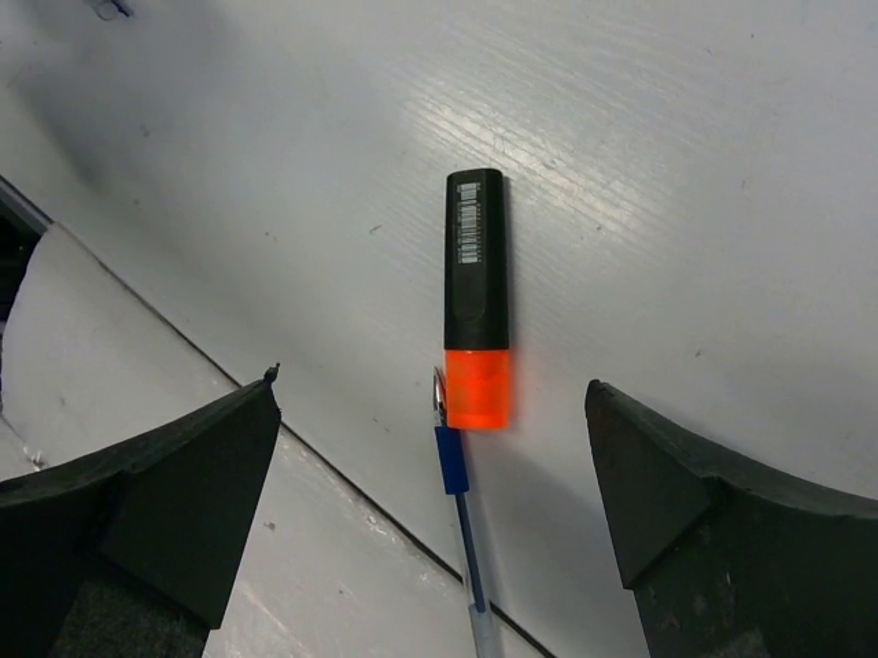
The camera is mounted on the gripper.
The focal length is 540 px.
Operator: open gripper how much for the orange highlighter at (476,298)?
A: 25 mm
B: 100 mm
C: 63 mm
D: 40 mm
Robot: A: 25 mm
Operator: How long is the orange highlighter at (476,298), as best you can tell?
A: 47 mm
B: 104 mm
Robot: B: 104 mm
